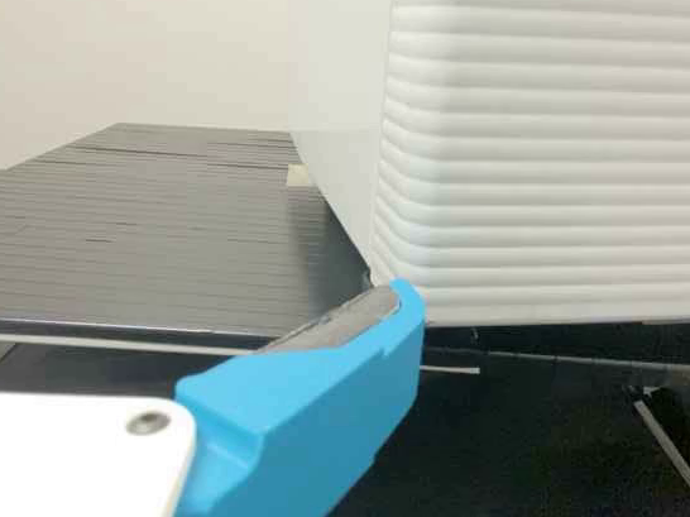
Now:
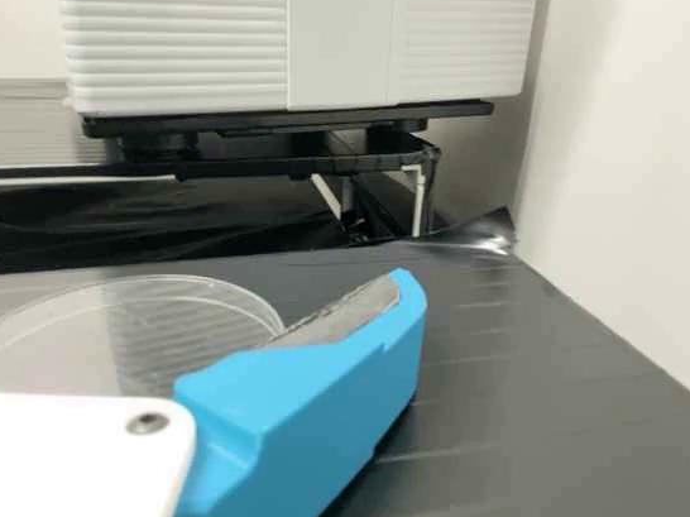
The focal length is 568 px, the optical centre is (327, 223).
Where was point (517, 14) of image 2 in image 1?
out of view
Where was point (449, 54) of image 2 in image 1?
out of view
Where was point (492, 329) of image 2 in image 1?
out of view
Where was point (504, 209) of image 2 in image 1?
out of view
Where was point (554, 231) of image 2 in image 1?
out of view
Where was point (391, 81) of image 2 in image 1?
out of view
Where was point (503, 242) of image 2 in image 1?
out of view
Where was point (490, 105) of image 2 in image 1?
out of view
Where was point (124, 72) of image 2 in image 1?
[485, 262]
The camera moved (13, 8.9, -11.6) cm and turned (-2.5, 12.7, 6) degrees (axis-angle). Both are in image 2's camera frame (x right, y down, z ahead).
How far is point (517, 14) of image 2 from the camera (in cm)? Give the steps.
Same point in image 1: out of view, so can't triangulate
Depth ~ 42.2 cm
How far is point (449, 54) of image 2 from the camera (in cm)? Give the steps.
Same point in image 1: out of view, so can't triangulate
Depth ~ 41.1 cm
